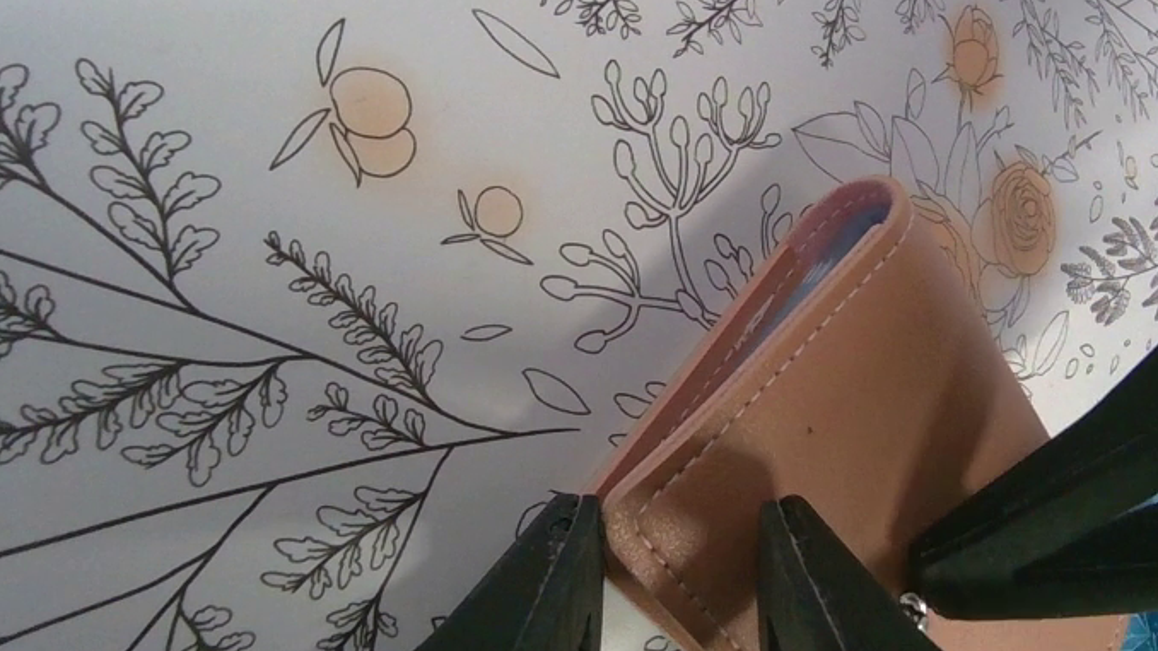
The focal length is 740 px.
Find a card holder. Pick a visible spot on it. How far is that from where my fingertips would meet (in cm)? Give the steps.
Where the fingertips would meet: at (683, 535), depth ≈ 9.5 cm
Card holder: at (844, 402), depth ≈ 10.4 cm
Forward = object depth − fingertip depth = 10.4 − 9.5 = 0.9 cm
Right of the fingertips ≈ 2.3 cm
Down from the fingertips ≈ -1.6 cm
Straight-line distance = √(forward² + right² + down²) = √(0.9² + 2.3² + (-1.6)²) = 2.9 cm
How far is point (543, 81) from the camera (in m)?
0.103
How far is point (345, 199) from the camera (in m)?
0.088
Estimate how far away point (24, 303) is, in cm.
7.1
